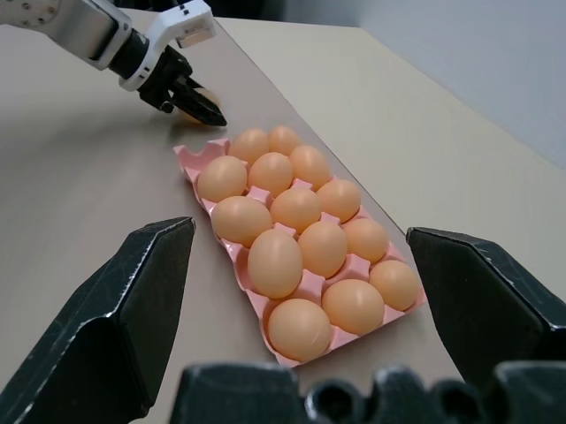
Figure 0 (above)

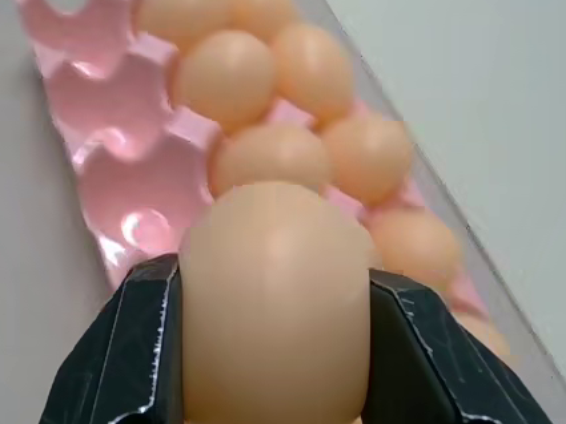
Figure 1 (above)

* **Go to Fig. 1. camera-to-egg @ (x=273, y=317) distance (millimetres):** 79
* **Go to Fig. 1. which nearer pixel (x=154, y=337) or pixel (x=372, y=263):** pixel (x=154, y=337)
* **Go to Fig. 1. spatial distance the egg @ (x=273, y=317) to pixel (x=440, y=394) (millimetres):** 26
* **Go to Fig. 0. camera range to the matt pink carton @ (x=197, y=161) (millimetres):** 353
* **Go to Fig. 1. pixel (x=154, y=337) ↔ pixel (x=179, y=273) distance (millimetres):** 21
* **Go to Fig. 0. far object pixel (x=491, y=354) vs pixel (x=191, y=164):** pixel (x=191, y=164)
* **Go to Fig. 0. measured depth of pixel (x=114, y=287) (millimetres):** 61
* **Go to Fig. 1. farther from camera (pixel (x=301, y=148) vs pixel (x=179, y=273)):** pixel (x=301, y=148)
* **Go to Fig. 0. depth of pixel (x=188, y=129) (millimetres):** 415
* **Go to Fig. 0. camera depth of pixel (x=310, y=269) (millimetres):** 265
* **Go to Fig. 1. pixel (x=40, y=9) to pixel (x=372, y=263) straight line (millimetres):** 199
